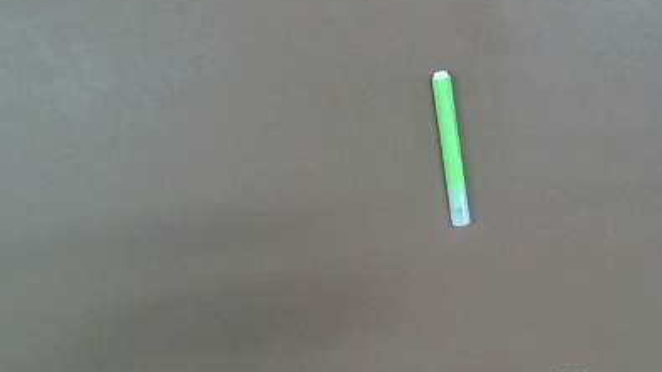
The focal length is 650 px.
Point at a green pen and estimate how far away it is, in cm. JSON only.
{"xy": [448, 149], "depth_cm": 55.4}
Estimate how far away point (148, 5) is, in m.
0.559
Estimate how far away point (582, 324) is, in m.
0.566
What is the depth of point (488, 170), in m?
0.558
